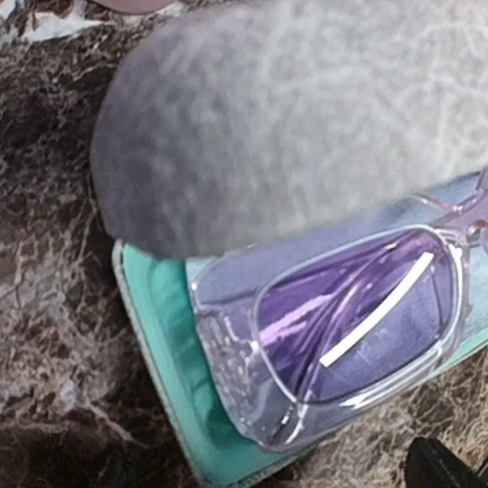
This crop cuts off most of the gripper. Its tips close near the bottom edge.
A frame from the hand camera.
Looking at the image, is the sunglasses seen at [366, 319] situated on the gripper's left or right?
right
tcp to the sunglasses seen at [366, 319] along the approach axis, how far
17 millimeters
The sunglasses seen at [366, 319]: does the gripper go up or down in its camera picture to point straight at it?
up
